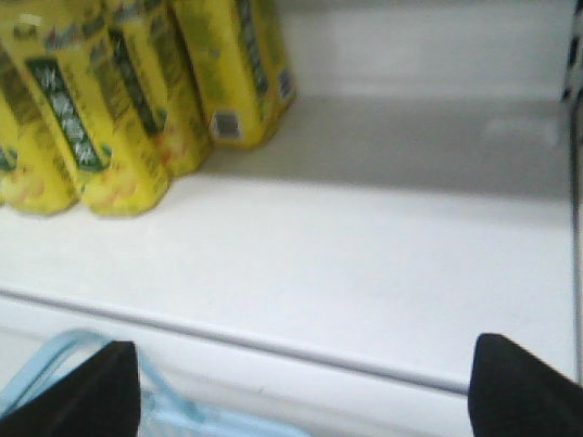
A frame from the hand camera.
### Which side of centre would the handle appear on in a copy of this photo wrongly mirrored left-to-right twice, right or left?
left

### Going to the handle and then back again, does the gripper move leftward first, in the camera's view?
yes

